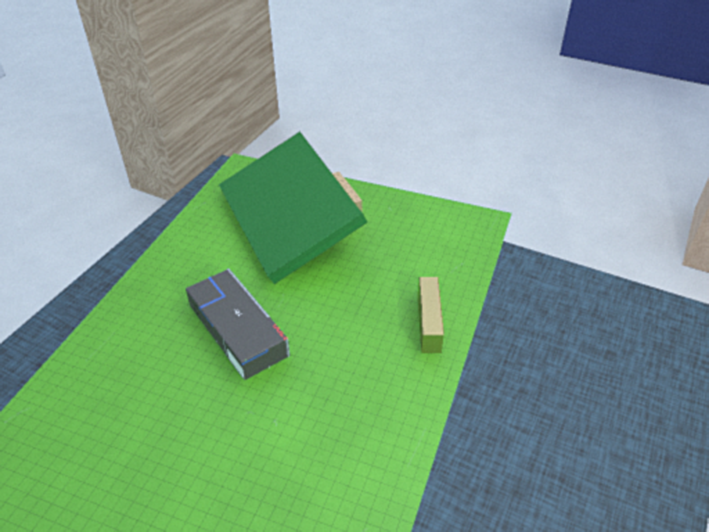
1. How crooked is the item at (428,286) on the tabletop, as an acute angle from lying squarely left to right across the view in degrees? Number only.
89
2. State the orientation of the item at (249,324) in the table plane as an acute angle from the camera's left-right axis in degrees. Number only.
54
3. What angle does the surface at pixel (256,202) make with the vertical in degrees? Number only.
67
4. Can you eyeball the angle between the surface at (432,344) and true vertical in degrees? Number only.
0
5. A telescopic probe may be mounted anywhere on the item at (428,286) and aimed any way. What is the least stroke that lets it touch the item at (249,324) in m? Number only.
0.114
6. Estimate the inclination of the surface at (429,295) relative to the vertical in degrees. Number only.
90
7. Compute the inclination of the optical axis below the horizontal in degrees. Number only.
43
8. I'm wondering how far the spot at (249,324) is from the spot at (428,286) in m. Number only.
0.162
